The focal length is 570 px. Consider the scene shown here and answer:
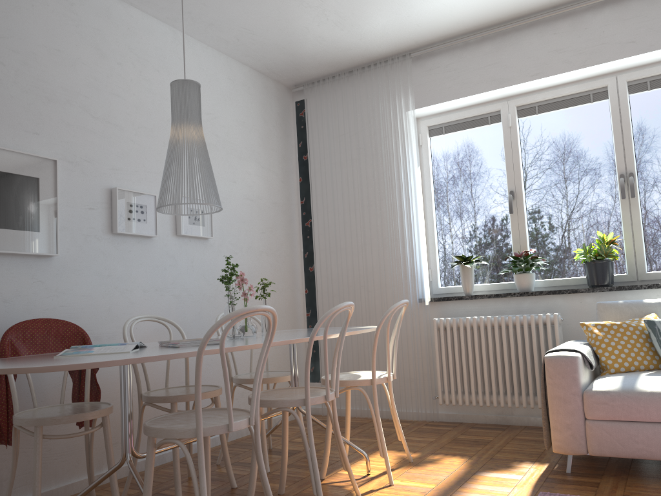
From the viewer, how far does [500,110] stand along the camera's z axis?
14.6 ft

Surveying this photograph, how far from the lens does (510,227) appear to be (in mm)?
4410

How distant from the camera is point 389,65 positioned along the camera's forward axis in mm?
4618

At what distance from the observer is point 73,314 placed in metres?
3.13

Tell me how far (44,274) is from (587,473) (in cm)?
297

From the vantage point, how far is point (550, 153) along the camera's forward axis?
4.28 m

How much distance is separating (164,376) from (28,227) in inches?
49.5

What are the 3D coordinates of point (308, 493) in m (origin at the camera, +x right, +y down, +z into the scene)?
(-0.11, 1.15, 2.81)

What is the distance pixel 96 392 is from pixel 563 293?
2.99m

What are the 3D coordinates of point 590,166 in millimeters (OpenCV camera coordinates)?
(1878, -658, 4136)

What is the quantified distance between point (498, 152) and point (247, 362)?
2532mm

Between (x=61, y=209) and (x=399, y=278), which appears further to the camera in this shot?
(x=399, y=278)

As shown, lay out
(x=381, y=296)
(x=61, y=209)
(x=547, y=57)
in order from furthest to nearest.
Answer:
1. (x=381, y=296)
2. (x=547, y=57)
3. (x=61, y=209)

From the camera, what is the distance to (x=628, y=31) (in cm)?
382

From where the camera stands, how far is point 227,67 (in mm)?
4464

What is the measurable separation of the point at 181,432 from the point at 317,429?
249cm

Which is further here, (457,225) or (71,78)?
(457,225)

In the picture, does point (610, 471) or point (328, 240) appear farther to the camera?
point (328, 240)

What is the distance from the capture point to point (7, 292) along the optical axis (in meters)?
2.83

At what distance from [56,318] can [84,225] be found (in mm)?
547

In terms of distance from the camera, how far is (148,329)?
11.7ft

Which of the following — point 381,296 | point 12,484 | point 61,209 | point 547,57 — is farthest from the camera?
point 381,296

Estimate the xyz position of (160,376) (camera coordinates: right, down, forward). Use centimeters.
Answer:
(-107, 75, 360)
